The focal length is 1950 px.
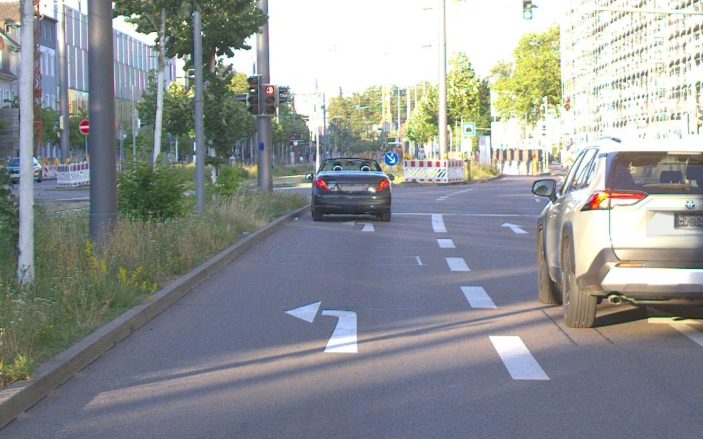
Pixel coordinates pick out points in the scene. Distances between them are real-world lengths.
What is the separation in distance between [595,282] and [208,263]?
7984 mm

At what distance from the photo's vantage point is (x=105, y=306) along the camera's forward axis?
16402mm

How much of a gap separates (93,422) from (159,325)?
5.81m

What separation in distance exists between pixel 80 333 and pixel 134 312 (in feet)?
7.47

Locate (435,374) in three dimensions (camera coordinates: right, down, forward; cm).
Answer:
(59, 107, 1360)

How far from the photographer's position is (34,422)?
1085 centimetres

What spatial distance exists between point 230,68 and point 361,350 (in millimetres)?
24147

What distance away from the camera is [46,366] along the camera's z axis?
39.0 ft

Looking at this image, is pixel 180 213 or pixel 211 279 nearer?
pixel 211 279

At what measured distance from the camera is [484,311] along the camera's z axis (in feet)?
62.0

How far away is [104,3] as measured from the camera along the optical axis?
23507mm

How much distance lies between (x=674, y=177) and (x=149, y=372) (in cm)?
473

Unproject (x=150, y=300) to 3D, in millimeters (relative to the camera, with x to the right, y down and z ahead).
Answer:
(-1830, 734, 17772)

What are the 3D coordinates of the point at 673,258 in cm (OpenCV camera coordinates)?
(255, 31, 1540)

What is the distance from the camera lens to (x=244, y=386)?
12.8 m

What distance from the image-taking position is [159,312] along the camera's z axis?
16834 mm

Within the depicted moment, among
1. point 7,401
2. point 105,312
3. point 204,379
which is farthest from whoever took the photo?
point 105,312

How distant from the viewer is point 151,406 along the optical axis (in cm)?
1160

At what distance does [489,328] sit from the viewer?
17093mm

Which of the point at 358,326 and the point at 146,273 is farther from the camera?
the point at 146,273

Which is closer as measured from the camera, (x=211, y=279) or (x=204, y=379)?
(x=204, y=379)

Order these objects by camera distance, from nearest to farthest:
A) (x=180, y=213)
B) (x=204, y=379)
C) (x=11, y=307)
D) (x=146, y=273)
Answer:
(x=204, y=379) < (x=11, y=307) < (x=146, y=273) < (x=180, y=213)

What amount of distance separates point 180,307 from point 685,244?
530 cm
